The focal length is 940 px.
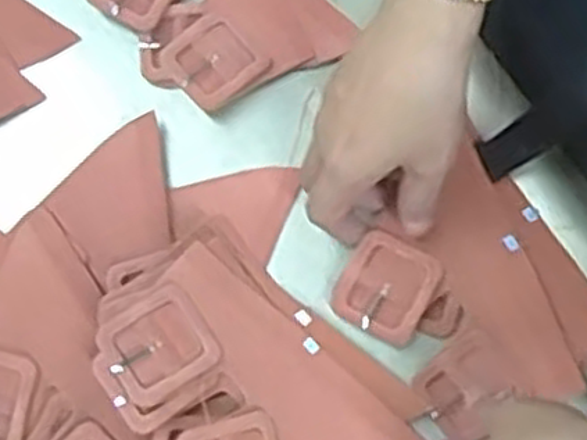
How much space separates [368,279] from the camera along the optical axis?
1.662 feet

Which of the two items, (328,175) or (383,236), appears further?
(383,236)

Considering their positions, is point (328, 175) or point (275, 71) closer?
point (328, 175)

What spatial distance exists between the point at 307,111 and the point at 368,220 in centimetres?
7.1

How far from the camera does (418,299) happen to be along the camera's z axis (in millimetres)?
501

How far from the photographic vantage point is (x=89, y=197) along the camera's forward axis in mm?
511

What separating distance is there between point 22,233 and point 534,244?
0.279 meters

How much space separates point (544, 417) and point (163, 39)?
29.3 centimetres

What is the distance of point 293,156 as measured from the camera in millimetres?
530

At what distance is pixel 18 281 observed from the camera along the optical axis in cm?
48.9

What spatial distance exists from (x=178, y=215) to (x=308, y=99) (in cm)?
10.1

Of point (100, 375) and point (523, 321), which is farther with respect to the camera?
point (523, 321)

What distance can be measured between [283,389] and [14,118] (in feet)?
0.721

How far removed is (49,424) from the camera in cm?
46.9

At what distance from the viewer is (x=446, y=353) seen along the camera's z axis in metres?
0.505

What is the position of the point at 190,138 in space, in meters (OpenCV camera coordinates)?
(-0.059, -0.047, 0.538)

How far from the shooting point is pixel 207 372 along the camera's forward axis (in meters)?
0.461

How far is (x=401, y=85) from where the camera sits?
41.8cm

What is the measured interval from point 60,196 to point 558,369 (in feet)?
0.920

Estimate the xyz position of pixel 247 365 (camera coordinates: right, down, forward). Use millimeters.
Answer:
(-23, 73, 474)

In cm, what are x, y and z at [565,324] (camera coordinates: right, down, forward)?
(14.4, 5.5, 51.4)
